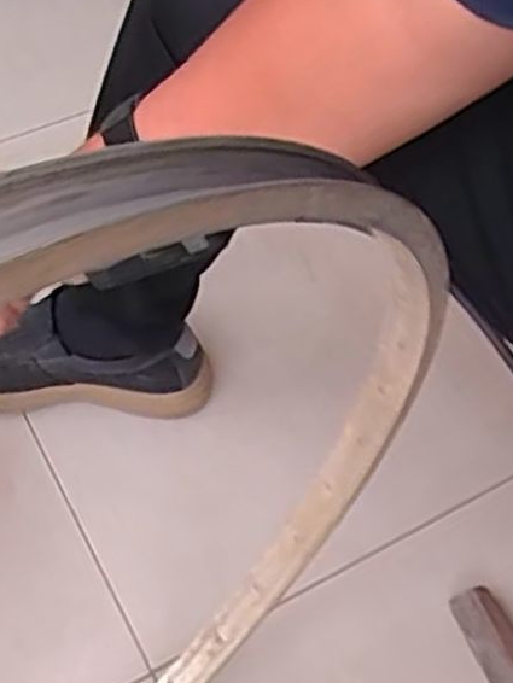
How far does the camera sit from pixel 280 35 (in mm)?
383

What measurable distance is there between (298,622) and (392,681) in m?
0.079

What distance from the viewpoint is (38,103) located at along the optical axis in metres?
1.062

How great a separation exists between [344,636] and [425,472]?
0.157 meters

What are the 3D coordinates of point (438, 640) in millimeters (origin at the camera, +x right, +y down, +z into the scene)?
(137, 230, 746)

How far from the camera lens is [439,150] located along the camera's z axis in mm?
439

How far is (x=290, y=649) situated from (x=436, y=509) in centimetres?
17.4

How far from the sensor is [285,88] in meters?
0.386

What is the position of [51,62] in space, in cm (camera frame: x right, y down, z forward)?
(-26.0, -35.6, 108.5)

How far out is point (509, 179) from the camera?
438 millimetres

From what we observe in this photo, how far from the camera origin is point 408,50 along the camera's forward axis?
1.159 feet

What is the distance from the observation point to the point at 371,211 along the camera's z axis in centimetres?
28.4

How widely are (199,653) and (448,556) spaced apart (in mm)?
244

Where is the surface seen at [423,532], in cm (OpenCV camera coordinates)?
(13.5, 15.7, 79.0)

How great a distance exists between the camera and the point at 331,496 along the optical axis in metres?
0.596

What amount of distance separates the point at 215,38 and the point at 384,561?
49.8 centimetres

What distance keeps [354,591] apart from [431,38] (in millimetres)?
522

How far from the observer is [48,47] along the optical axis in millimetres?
1079
